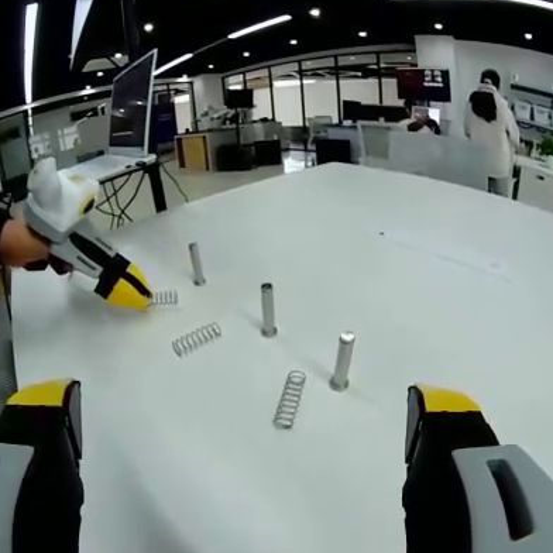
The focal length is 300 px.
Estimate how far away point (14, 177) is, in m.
4.561
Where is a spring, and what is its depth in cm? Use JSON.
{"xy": [212, 330], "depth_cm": 31.6}
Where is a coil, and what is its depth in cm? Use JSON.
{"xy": [164, 298], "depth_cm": 37.9}
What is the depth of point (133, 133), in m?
0.622
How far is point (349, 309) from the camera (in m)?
0.322
